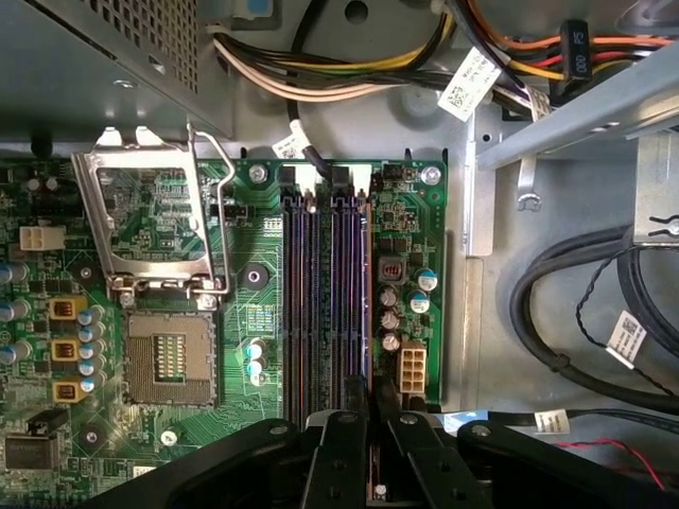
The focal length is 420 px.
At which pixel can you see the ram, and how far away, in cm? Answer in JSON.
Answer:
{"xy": [368, 298], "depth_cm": 16.7}

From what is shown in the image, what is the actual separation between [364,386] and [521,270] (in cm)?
9.1

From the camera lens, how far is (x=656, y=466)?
188 millimetres

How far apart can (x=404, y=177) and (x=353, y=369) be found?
0.267ft

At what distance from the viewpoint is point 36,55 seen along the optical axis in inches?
3.63

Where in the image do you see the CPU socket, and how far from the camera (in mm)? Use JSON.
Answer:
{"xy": [164, 355], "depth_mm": 183}

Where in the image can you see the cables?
[422, 79]

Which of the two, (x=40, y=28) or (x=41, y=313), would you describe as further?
(x=41, y=313)

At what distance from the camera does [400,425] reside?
115 millimetres

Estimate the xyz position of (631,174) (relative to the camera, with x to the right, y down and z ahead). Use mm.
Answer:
(128, -37, 181)

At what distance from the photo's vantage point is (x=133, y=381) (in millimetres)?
183

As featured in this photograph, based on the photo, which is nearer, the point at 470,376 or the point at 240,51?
the point at 240,51

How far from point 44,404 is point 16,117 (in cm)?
12.6

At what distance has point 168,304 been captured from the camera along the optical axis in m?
0.18

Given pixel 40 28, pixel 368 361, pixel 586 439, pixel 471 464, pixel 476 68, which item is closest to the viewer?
pixel 40 28

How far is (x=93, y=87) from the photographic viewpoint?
11.3 centimetres

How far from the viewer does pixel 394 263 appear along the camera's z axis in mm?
171

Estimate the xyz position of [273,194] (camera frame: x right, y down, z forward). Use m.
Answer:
(-0.028, -0.027, 0.177)

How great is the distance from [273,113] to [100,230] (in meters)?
0.09

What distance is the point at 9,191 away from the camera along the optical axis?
0.18m
